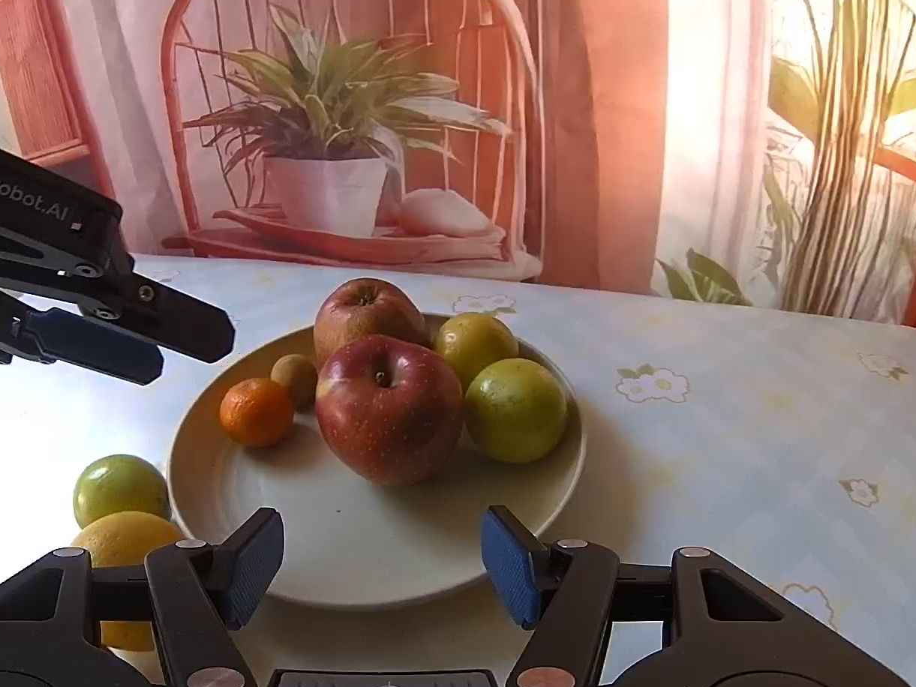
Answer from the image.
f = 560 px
Q: For someone looking through this camera's viewfinder, is the lemon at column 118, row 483 on their left or right?
A: left
Q: Seen from the camera, which direction should I sweep my arm to get from the lemon over to the red apple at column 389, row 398: right or left?
A: right
